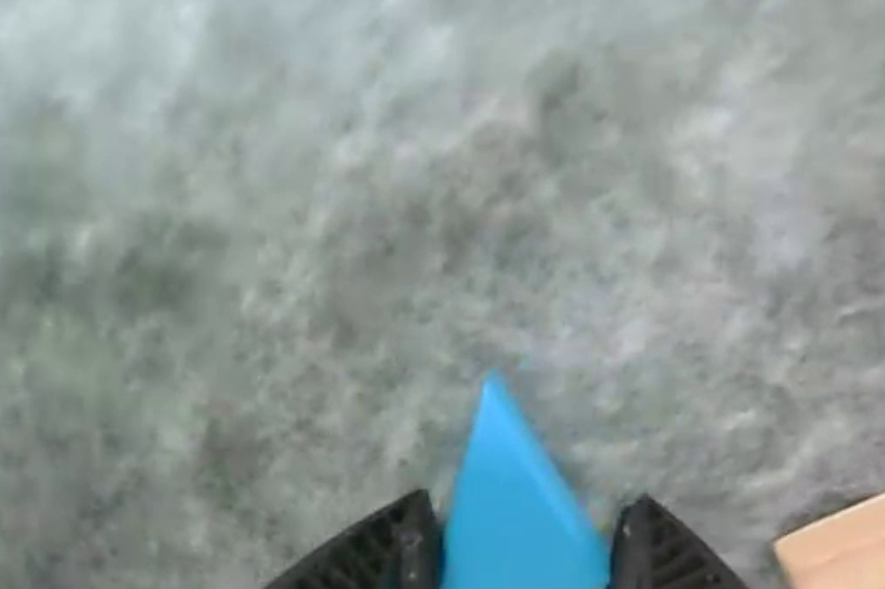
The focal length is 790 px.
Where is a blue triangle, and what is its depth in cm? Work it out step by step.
Pixel: (506, 528)
Endpoints: (450, 517), (609, 556)
Size in the image = sqrt((609 - 450)**2 + (556 - 517)**2) = 164 px
Actual size ~ 2.6 cm
Distance = focal length * actual size / size in the image = 790 * 2.6 / 164 = 12.5 cm
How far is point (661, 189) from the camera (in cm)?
11.1
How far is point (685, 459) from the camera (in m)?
0.12
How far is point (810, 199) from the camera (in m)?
0.11
